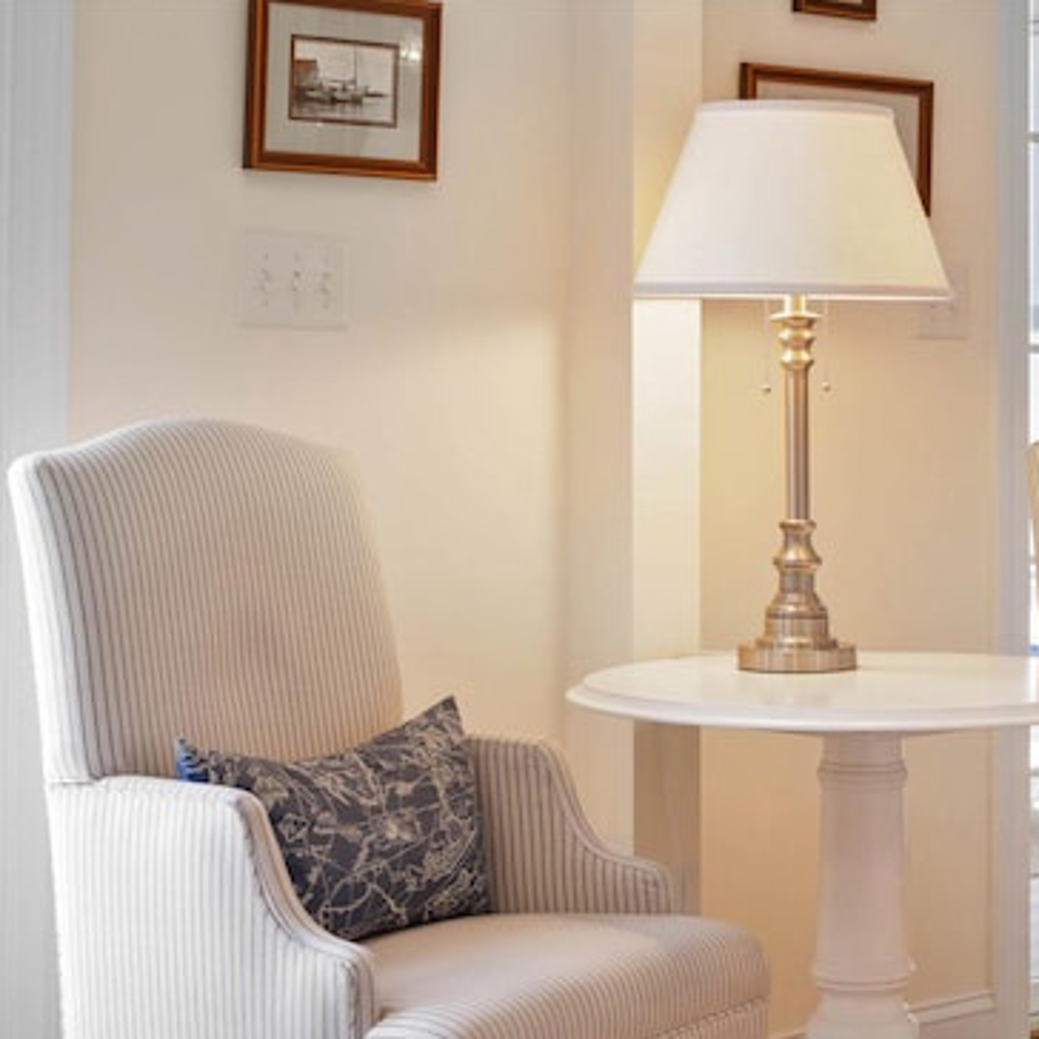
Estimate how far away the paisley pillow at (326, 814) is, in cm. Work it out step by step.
Edge pixels: (176, 775), (464, 730)
Real span ≈ 31.6 cm
Span in the image = √((464 - 176)² + (775 - 730)²) = 291 px
Focal length ≈ 2400 px
Distance = focal length · real span / span in the image = 2400 · 31.6 / 291 = 260.6 cm
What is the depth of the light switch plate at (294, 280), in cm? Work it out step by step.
Edge pixels: (239, 280), (347, 280)
Real span ≈ 13.5 cm
Span in the image = 347 - 239 = 108 px
Distance = focal length · real span / span in the image = 2400 · 13.5 / 108 = 300.0 cm
